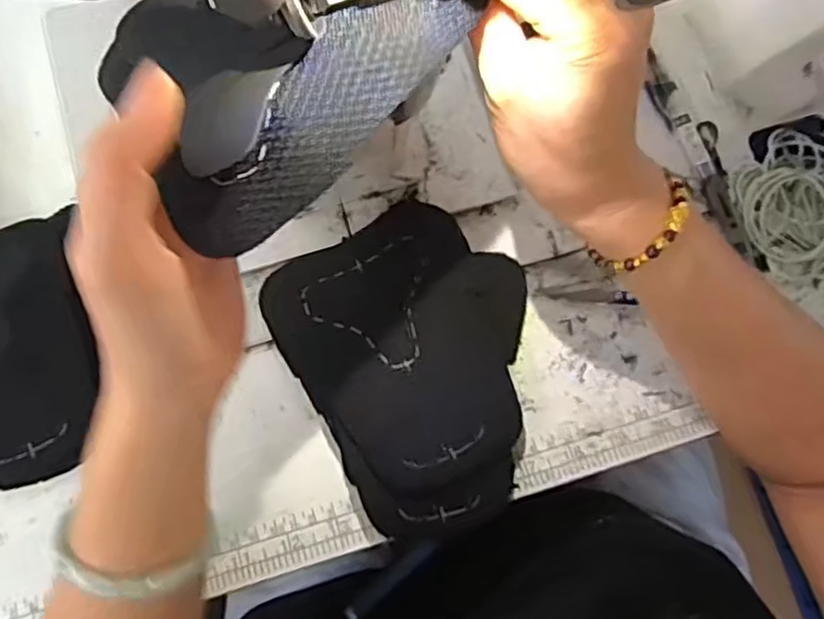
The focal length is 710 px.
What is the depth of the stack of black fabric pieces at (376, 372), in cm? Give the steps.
Opposite edges: (358, 230), (504, 507)
Actual size ~ 16.7 cm
Size in the image = sqrt((504 - 358)**2 + (507 - 230)**2) = 313 px
Depth = focal length * actual size / size in the image = 710 * 16.7 / 313 = 37.9 cm
